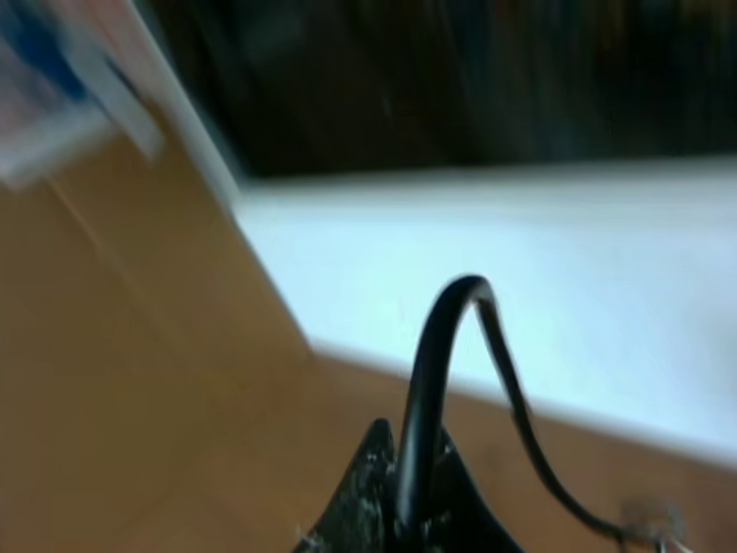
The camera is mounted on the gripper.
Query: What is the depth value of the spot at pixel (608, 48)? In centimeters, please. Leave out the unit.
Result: 45.8
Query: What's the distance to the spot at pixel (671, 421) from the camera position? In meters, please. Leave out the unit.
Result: 0.618
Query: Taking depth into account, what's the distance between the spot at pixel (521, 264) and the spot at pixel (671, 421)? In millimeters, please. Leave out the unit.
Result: 282
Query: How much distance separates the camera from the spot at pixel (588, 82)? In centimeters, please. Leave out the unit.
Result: 48.5
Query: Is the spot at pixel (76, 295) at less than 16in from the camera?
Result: No.
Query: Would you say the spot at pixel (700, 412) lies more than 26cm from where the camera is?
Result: Yes.
